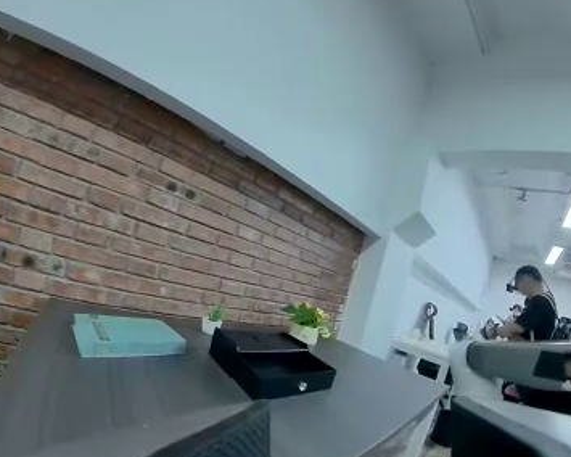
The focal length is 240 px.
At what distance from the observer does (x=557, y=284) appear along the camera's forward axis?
3084mm

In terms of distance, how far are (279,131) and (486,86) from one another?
5.611 ft

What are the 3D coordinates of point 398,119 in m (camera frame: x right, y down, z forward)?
(0.715, -0.788, 1.549)

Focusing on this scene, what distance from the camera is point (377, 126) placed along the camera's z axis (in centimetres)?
140.5

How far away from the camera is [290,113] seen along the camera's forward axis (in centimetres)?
103.1

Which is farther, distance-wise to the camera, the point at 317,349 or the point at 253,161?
the point at 253,161

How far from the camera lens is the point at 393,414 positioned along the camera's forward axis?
427 millimetres

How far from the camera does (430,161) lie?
1426 mm

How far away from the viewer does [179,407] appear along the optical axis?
36.0cm

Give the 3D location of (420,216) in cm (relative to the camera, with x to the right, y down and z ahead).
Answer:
(82.9, -10.7, 138.5)

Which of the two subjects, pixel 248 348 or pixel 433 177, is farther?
pixel 433 177

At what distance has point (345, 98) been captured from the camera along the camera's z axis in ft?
4.011

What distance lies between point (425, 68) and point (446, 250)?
1914mm

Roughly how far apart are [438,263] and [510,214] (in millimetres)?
2494

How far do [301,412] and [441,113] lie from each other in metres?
2.113

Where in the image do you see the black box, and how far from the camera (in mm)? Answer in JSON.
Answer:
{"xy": [274, 358], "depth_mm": 600}

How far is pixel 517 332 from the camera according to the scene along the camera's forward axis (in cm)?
100.1

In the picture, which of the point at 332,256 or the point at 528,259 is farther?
the point at 528,259
